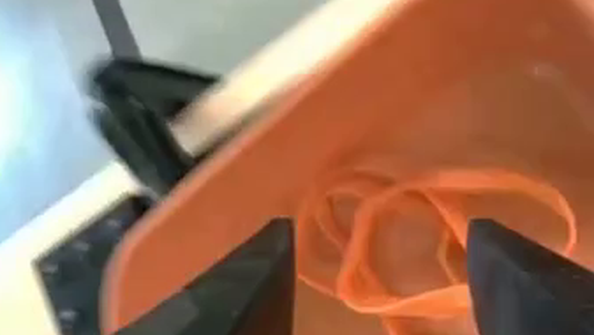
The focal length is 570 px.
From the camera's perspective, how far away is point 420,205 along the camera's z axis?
181mm

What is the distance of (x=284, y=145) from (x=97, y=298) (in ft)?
0.379

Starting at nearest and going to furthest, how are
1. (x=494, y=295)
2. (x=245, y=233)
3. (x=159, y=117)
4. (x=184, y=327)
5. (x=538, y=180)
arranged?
(x=184, y=327)
(x=494, y=295)
(x=538, y=180)
(x=245, y=233)
(x=159, y=117)

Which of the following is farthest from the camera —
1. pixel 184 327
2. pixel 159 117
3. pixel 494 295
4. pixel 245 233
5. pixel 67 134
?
pixel 67 134

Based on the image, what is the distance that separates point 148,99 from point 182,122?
0.058 ft

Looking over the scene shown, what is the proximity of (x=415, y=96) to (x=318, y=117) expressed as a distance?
33mm

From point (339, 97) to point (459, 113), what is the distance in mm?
46

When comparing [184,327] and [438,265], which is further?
[438,265]

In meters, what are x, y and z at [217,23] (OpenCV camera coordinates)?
(-0.172, -0.314, 1.246)

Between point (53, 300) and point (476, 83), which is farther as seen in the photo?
point (53, 300)

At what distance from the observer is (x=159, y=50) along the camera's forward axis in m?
1.329

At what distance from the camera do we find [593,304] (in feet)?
0.226

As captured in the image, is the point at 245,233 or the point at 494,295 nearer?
the point at 494,295

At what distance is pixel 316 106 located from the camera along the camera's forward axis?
150mm

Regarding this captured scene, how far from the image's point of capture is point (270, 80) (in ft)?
0.704

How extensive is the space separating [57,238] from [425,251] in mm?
171

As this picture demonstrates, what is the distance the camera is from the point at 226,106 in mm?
224

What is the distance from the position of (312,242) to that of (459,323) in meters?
0.055

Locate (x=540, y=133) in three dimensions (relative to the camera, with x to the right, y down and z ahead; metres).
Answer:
(0.073, -0.010, 0.166)

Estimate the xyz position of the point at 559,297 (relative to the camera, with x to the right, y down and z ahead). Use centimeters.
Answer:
(3.4, 1.7, 7.1)

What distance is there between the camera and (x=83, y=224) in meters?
0.236

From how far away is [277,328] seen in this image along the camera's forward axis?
87 mm

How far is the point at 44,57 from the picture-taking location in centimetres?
152.1
